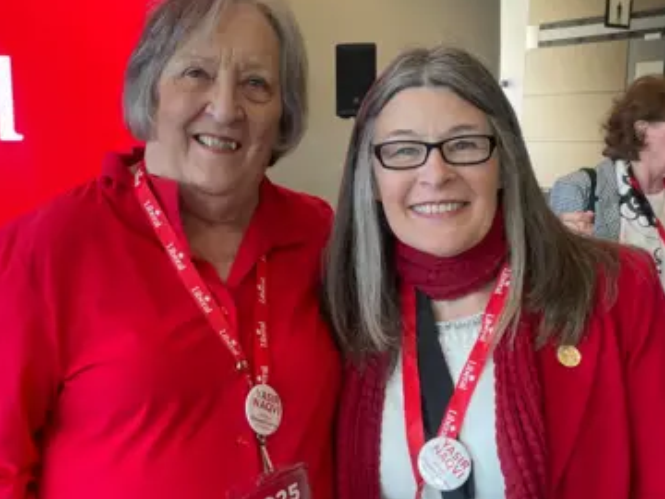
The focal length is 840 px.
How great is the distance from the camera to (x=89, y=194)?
1289 millimetres

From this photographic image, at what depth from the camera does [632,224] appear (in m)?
2.70

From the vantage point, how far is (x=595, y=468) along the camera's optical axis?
1.25 metres

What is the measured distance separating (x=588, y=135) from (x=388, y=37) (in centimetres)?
614

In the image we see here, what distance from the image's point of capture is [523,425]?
1.20 metres

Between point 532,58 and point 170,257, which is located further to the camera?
point 532,58

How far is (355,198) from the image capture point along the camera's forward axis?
54.8 inches

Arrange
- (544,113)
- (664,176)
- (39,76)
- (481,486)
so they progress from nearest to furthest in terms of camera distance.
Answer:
(481,486), (664,176), (39,76), (544,113)

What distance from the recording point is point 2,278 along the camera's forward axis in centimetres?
116

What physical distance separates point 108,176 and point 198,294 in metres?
0.25

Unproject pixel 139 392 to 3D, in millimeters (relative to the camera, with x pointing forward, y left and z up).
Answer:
(1173, 274, -203)

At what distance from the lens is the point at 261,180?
1.47m

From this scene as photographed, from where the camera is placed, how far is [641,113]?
2768mm

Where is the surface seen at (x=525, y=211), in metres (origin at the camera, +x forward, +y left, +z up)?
(1.32, -0.30, 0.06)

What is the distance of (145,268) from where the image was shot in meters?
1.24

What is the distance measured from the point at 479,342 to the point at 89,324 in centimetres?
58

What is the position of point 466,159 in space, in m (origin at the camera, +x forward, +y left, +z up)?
(1.26, -0.20, 0.13)

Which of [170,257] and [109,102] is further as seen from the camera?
[109,102]

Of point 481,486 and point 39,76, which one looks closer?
point 481,486

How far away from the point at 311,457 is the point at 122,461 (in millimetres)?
297

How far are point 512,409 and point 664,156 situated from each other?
1769 millimetres

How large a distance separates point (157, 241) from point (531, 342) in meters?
0.58

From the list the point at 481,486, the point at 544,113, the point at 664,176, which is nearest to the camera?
the point at 481,486
